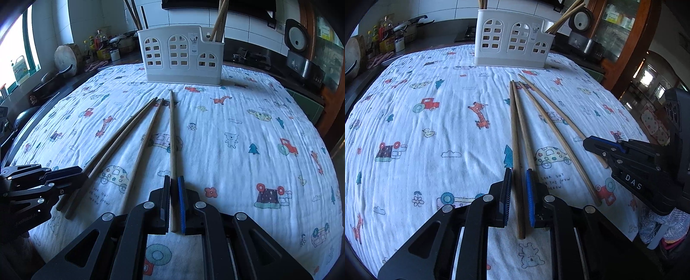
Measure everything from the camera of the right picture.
<question>Find the real distance, not the image one, between the shared cloth seen at x=431, y=134 and the spot at x=523, y=42. (Unit: centimeters) Number only.</question>
<answer>27.1</answer>
<question>Checking: how far is the shared cloth seen at x=431, y=134 from my camera right now in centimeters? Number only.</question>
<answer>13.3</answer>
<question>Which is nearest the camera out of the spot at x=531, y=248 and the spot at x=523, y=42?</question>
<answer>spot at x=531, y=248</answer>
<question>Of the two, the spot at x=563, y=148 and the spot at x=510, y=165, which one is farther back?</question>
<answer>spot at x=563, y=148</answer>
<question>The spot at x=536, y=34 is how far from the camera in centimeters? Number only.</question>
<answer>23.7</answer>
